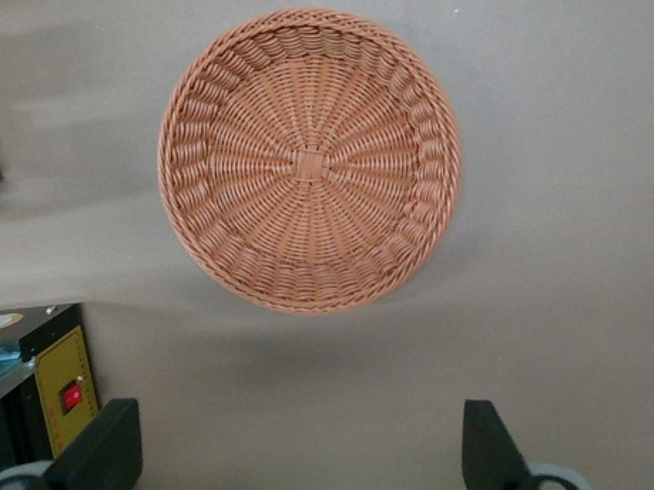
<question>Is the distance from the camera to pixel [405, 77] greater than the distance to pixel [232, 449]? Write 1 for yes and 0 for no.</question>
<answer>0</answer>
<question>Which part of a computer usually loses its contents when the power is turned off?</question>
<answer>RAM</answer>
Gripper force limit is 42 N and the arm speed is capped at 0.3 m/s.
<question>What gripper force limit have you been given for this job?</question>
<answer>The gripper force limit is 42 N.</answer>
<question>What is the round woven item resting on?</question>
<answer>A plain grey surface</answer>
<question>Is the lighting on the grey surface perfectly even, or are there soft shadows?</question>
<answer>Soft shadows</answer>
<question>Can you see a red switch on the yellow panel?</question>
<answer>Yes, there is a red switch on the yellow panel.</answer>
<question>How far is pixel [526, 32] located from the basket seen at [309, 161]?</question>
<answer>0.258 m</answer>
